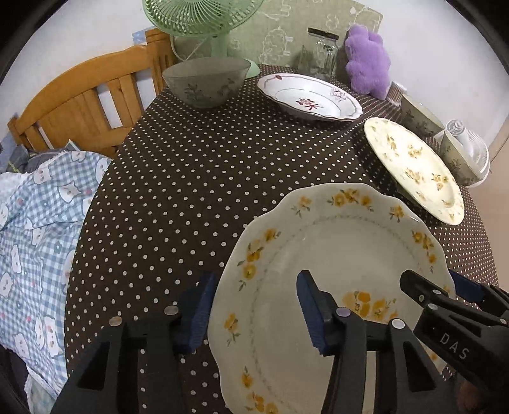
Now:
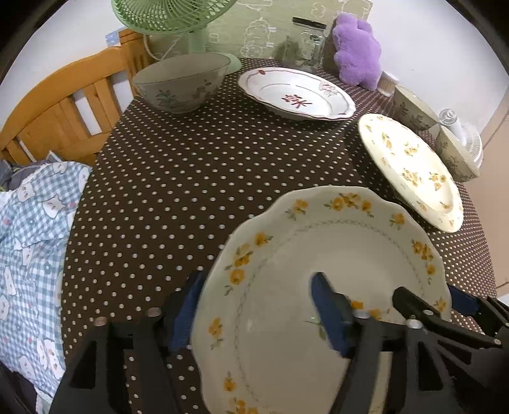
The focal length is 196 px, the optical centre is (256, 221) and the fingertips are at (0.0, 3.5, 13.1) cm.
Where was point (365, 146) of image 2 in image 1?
[370, 146]
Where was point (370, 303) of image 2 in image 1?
[374, 293]
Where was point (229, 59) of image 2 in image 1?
[250, 63]
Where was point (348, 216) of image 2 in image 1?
[349, 211]
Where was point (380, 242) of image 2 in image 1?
[380, 235]
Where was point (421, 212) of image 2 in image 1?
[421, 203]
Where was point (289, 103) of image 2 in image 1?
[302, 106]
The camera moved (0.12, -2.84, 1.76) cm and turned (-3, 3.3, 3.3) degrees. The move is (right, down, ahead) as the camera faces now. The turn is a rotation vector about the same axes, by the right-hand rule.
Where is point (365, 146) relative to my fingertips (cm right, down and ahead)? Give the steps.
In image 1: (370, 146)
Lens distortion: too large to triangulate
Estimated depth ~ 22.7 cm
Right of the camera ~ 15.1 cm
Down from the camera ~ -10.4 cm
From the fingertips = (right, down, depth) - fingertips = (15.1, -10.4, 22.7) - (0.0, 3.5, 13.1) = (15.1, -13.9, 9.6) cm
Between the fingers? no
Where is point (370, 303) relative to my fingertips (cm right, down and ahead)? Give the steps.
In image 1: (374, 293)
Lens distortion: too large to triangulate
Estimated depth ~ 12.7 cm
Right of the camera ~ 9.0 cm
Down from the camera ~ 6.5 cm
From the fingertips = (right, down, depth) - fingertips = (9.0, 6.5, 12.7) - (0.0, 3.5, 13.1) = (9.0, 3.0, -0.4) cm
Between the fingers? no
